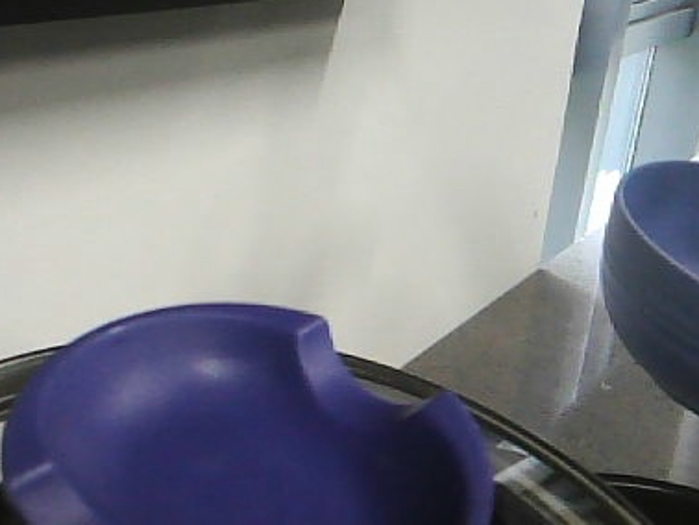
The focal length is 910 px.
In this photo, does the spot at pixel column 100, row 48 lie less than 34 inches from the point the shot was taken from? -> yes
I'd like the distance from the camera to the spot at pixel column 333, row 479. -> Somewhere near 122 millimeters.
